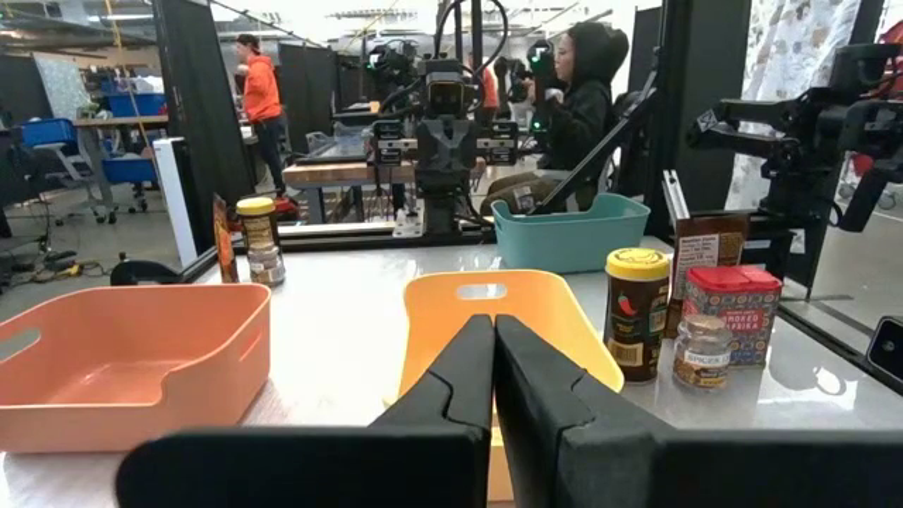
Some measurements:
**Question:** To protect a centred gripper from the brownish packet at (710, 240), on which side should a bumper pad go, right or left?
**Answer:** right

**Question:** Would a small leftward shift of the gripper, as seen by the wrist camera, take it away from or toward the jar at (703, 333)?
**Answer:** away from

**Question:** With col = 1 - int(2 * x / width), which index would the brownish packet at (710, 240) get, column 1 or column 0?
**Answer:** column 0

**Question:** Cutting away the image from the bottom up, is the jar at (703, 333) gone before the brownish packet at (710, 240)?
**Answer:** yes

